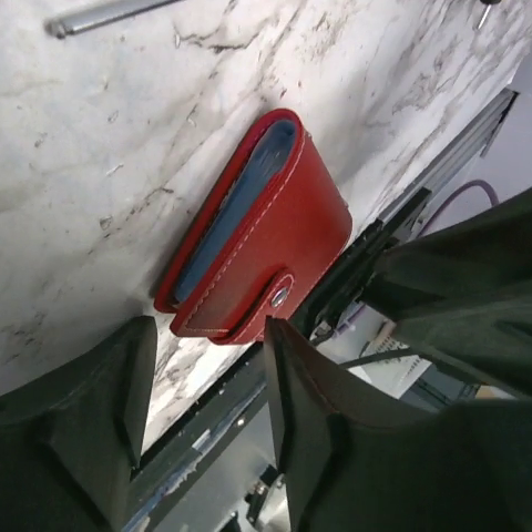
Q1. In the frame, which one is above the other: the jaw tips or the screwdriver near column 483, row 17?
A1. the screwdriver near column 483, row 17

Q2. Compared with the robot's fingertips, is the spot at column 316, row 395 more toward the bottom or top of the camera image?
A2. bottom

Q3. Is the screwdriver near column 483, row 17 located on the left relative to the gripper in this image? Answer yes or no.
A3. no

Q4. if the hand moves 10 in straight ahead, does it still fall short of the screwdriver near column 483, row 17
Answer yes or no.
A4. no

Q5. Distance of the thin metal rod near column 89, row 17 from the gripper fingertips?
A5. about 9.9 cm

